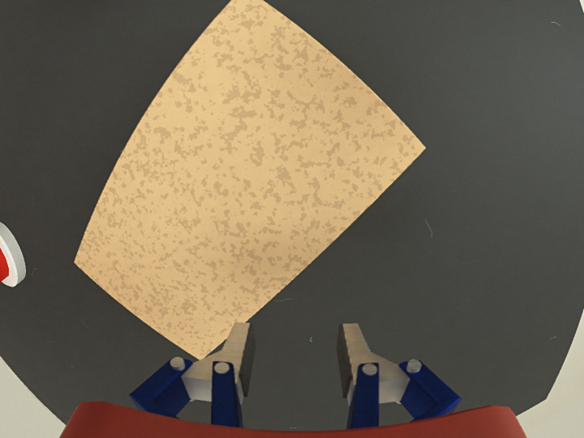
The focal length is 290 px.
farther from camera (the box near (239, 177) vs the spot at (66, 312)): The spot at (66, 312).
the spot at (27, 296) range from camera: 27.6 cm.
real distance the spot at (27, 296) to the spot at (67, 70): 31.9 cm.
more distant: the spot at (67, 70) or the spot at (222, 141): The spot at (67, 70).
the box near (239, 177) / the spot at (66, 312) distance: 33.0 cm.
